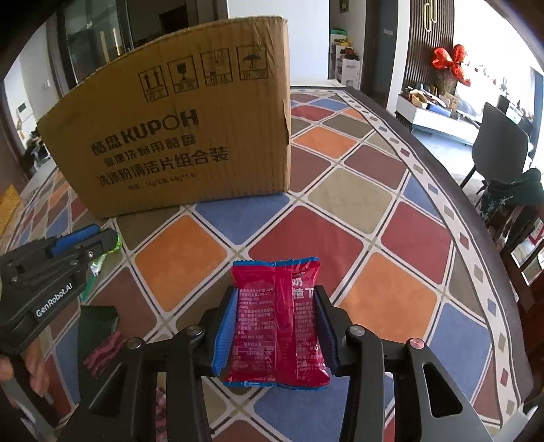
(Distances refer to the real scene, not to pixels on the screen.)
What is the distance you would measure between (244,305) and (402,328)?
10.6cm

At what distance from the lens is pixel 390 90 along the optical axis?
6.013 ft

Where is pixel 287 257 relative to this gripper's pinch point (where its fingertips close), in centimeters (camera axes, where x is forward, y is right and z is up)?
(2.4, 0.8, 2.0)

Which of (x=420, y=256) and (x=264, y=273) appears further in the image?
(x=420, y=256)

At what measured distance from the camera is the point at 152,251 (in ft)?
0.53

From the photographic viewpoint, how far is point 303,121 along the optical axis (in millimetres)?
292

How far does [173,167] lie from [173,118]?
0.148 ft

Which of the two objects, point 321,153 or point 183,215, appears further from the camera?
point 321,153

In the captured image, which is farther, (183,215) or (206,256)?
(183,215)

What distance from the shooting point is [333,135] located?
0.26 m

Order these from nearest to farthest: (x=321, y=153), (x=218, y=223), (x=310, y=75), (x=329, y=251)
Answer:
1. (x=329, y=251)
2. (x=218, y=223)
3. (x=321, y=153)
4. (x=310, y=75)

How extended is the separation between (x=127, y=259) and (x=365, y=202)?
22.7 cm

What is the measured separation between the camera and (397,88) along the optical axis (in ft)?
5.46

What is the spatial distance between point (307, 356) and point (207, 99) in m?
0.16

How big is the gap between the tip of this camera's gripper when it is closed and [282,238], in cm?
4.8

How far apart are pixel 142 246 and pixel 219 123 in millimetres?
126

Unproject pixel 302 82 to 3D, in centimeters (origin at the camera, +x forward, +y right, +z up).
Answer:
(48.8, 8.0, 44.1)

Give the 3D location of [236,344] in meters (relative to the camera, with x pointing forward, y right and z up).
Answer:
(0.099, -0.020, -0.059)

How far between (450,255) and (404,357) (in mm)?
137

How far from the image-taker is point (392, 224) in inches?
6.50

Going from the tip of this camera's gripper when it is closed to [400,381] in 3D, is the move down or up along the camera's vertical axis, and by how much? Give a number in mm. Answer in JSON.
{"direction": "down", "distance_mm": 22}

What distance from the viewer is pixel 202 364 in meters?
0.06

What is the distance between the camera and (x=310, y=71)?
1036 mm

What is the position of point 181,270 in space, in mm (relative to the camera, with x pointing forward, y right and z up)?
(149, -72, -28)

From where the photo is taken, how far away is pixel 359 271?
14.2 cm

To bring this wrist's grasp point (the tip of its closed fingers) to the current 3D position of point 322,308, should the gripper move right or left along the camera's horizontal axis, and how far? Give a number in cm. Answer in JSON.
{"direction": "right", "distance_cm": 2.2}

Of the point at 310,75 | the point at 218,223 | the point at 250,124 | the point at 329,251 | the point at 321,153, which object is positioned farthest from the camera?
the point at 310,75
